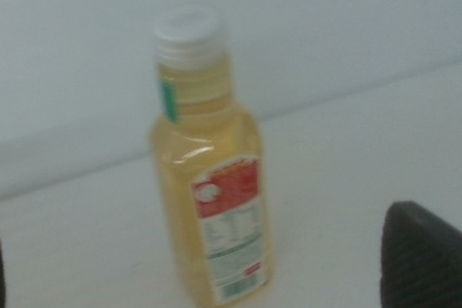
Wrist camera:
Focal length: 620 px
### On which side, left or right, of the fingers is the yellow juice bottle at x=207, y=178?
Right

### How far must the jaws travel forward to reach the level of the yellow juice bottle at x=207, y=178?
19.5 cm

